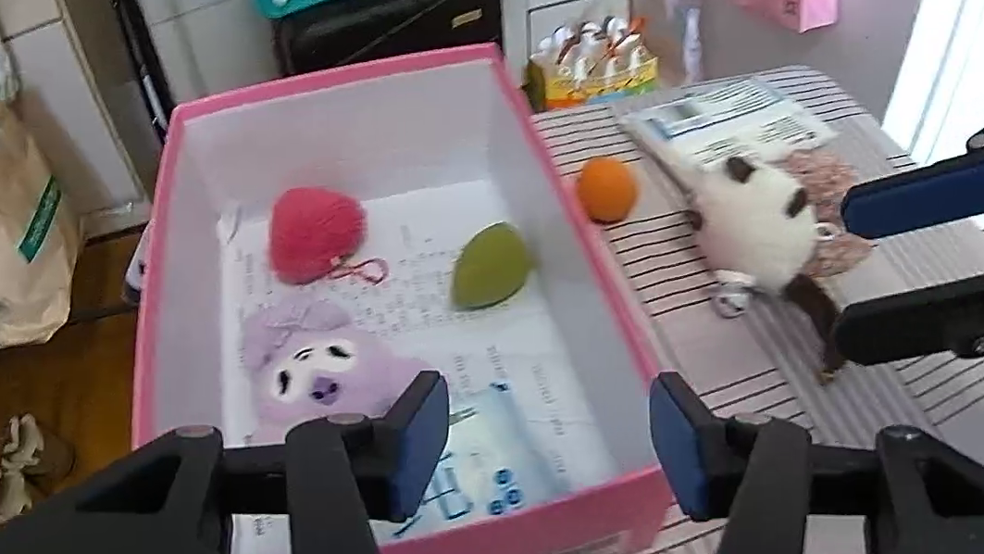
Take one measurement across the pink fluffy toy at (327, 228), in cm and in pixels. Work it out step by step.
True size ~ 5.5 cm
Edge pixels: (327, 188), (328, 276)
Size in pixels = sqrt((328 - 327)**2 + (276 - 188)**2) = 88 px
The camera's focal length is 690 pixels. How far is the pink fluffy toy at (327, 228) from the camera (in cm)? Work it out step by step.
Depth = focal length * true size / size in pixels = 690 * 5.5 / 88 = 43.1 cm
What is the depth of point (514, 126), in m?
0.397
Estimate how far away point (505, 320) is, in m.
0.401
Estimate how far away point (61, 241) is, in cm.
100.1
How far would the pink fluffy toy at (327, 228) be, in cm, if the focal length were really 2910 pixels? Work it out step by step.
Depth = focal length * true size / size in pixels = 2910 * 5.5 / 88 = 181.9 cm
